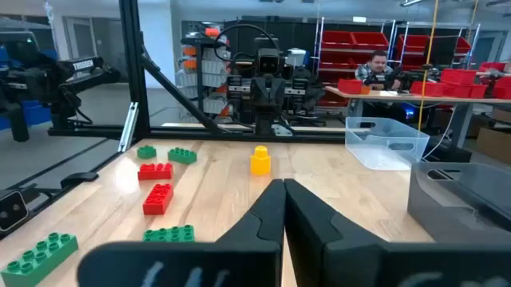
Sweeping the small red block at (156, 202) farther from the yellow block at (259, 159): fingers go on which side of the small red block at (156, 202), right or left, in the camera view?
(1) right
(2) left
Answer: 1
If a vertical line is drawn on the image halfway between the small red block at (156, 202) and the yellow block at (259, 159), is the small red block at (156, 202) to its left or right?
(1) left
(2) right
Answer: 1
